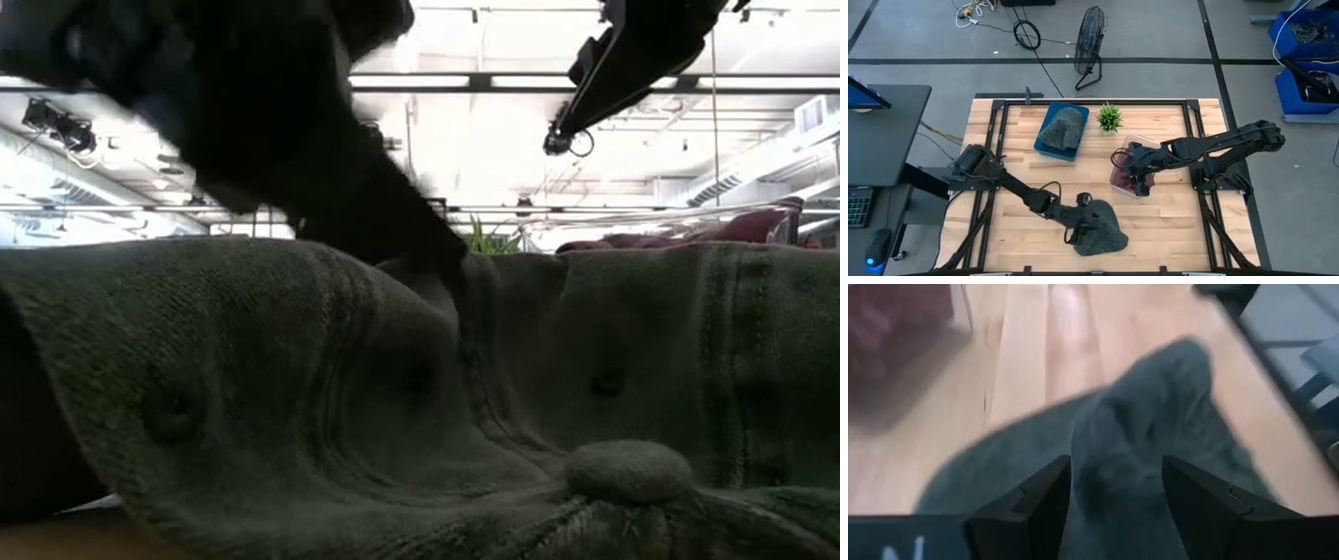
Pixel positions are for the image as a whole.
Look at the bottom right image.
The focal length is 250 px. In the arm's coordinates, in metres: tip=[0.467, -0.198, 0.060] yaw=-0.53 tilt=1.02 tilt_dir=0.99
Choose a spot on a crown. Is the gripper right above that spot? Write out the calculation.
Crown: pixel (1116, 437)
Spot straight below the gripper: (1107, 503)
Gap right in the picture ~ 0.006 m
Gap up in the picture ~ 0.042 m
Picture right, in the arm's axes = (cos(yaw), sin(yaw)) = (cos(-0.53), sin(-0.53)) = (0.863, -0.506)
Picture up, in the arm's axes = (-sin(yaw), cos(yaw)) = (0.506, 0.863)
Move = gap right * picture right + gap up * picture up = 0.006 * (0.863, -0.506) + 0.042 * (0.506, 0.863) = (0.026, 0.033) m
New position = tip + move = (0.467, -0.198) + (0.026, 0.033) = (0.493, -0.165) m
Distance to move = sqrt(0.026**2 + 0.033**2) = 0.042 m
Lined up (within 0.02 m)? 0.042 >= 0.02, so no
